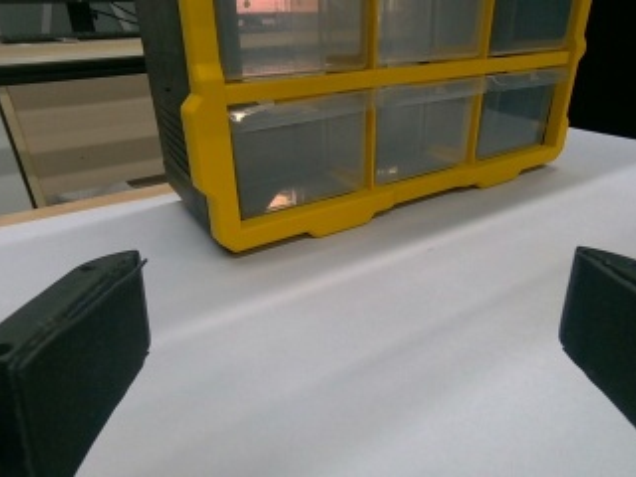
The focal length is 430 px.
Is pixel (x=46, y=396) nearer the camera than pixel (x=569, y=422), or is it the reverse?
pixel (x=46, y=396)
Depth estimate for pixel (x=96, y=36), please. No need to be exact. Write numbers in words.
fifty-five inches
Determine the distance from pixel (x=523, y=360) to pixel (x=96, y=36). No need to be exact. Write numbers in words.
sixty-three inches
Of pixel (x=245, y=247) and pixel (x=334, y=412), which one is farther from the camera?
pixel (x=245, y=247)
What's the depth to pixel (x=523, y=360)? No need to be exact. Write numbers in words.
eight inches
